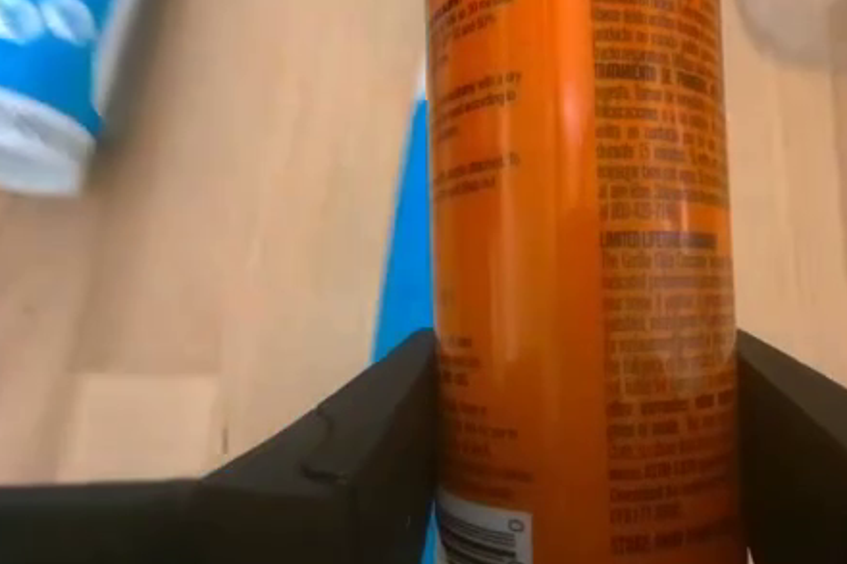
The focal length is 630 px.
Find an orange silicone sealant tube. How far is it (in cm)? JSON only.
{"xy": [588, 497], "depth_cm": 7.5}
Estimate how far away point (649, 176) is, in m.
0.079
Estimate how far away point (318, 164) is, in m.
0.217
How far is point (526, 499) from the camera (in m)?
0.077
